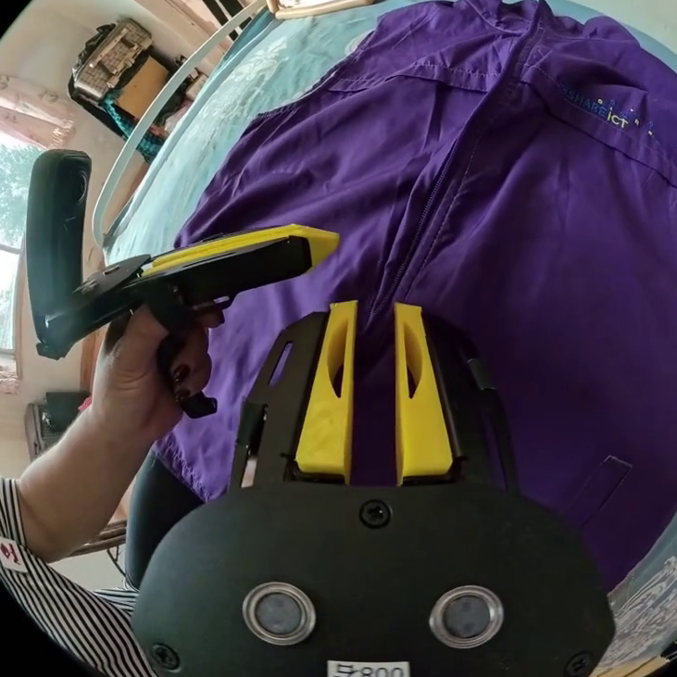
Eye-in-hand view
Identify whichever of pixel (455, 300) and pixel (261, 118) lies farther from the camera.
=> pixel (261, 118)
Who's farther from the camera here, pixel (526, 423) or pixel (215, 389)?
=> pixel (215, 389)
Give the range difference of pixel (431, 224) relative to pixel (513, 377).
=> 25 mm
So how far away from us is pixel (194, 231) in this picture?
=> 299 mm
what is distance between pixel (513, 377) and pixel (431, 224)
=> 137 mm
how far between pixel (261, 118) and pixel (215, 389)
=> 379 mm
